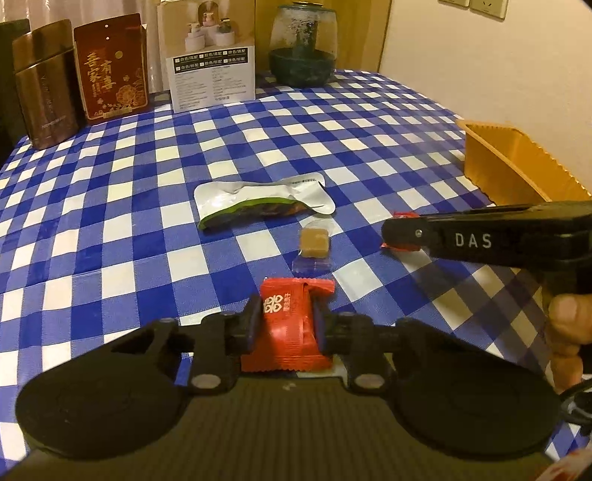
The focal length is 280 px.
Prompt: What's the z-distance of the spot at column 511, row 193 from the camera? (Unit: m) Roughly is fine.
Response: 0.24

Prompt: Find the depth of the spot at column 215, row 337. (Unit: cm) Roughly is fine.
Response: 8

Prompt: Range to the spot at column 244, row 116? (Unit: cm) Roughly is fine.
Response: 35

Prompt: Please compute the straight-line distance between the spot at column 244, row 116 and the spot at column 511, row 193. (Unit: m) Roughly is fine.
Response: 0.35

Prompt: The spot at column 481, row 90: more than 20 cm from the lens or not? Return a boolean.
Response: True

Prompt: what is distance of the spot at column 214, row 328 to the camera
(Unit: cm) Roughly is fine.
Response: 9

